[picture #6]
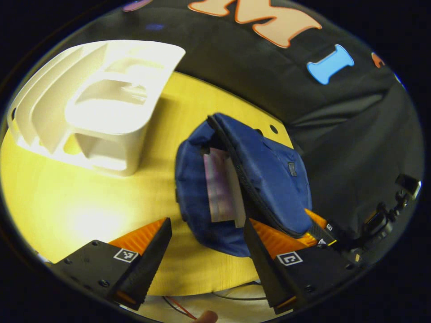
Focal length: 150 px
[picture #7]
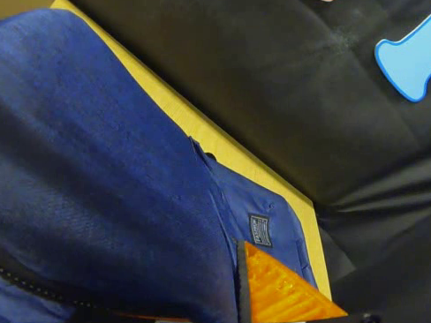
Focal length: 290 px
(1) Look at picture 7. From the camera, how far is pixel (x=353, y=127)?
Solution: Measured from the camera, pixel (x=353, y=127) is 50.1 cm away.
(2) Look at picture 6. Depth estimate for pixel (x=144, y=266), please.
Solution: Measured from the camera, pixel (x=144, y=266) is 5.8 cm away.
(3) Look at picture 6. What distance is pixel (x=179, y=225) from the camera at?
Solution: Along the camera's viewing axis, pixel (x=179, y=225) is 23.0 cm out.
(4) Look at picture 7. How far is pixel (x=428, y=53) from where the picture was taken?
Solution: Pixel (x=428, y=53) sits 37.1 cm from the camera.
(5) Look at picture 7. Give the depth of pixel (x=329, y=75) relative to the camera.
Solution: Relative to the camera, pixel (x=329, y=75) sits at a depth of 44.5 cm.
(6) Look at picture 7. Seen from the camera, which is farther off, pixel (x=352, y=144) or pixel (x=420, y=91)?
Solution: Comparing pixel (x=352, y=144) with pixel (x=420, y=91), the object at greater depth is pixel (x=352, y=144).
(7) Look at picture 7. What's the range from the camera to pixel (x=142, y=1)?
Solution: The scene depth at pixel (x=142, y=1) is 42.4 cm.
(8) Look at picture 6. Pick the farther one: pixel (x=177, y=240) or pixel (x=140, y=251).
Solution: Out of pixel (x=177, y=240) and pixel (x=140, y=251), the one further from the camera is pixel (x=177, y=240).
